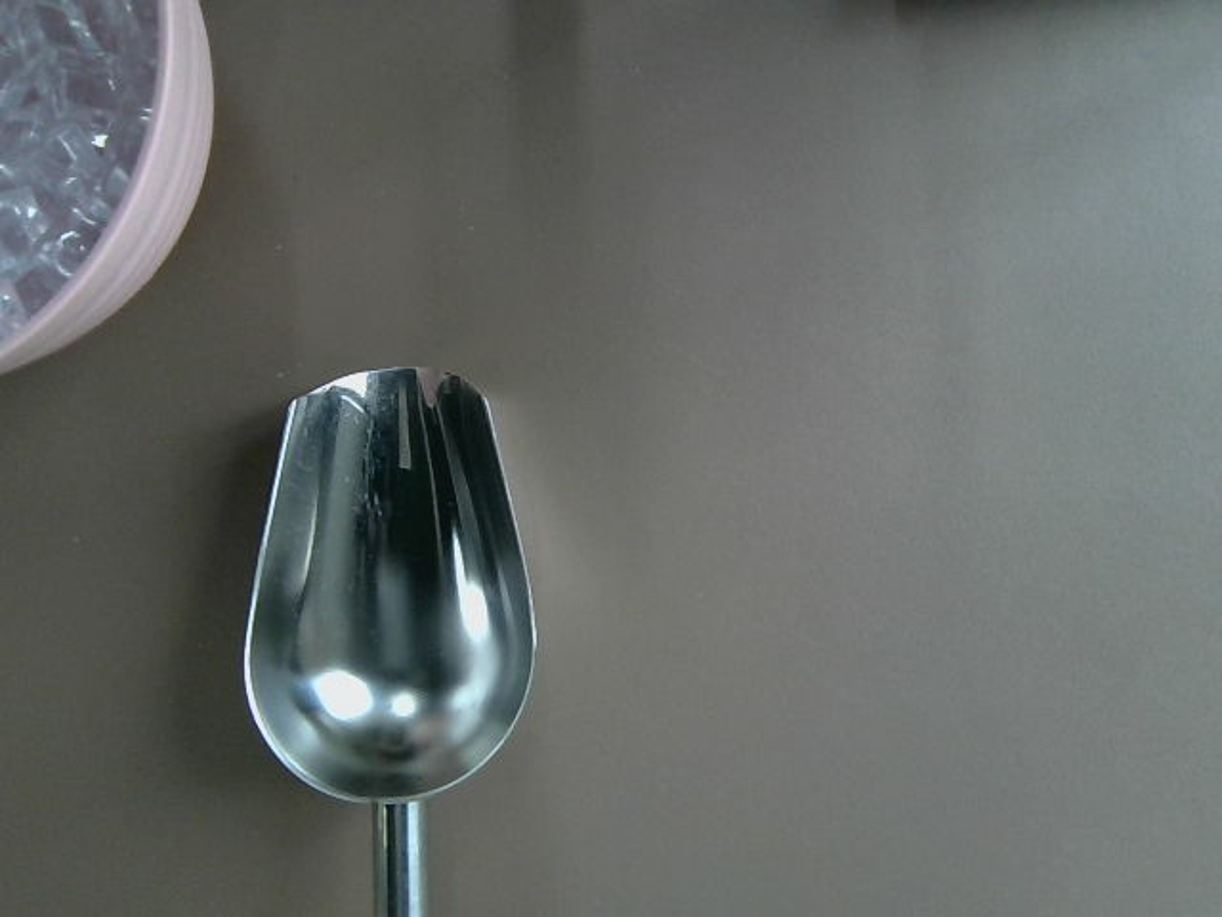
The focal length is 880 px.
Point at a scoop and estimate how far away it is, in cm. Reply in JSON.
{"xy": [392, 619], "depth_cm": 31.2}
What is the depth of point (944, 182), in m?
0.33
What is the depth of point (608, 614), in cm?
34.1
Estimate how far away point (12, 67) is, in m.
0.28
